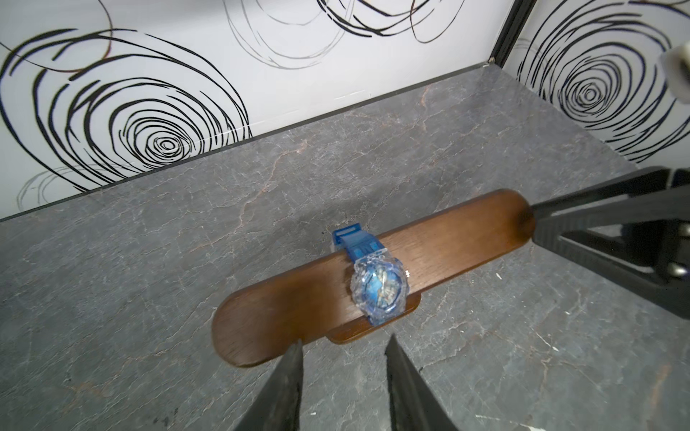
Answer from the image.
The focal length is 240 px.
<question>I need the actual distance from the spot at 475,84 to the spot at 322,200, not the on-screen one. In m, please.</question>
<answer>0.435</answer>
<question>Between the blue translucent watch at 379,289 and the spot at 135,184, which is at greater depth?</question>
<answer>spot at 135,184</answer>
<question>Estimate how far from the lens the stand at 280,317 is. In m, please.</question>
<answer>0.157</answer>
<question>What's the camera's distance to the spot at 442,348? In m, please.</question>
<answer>0.281</answer>
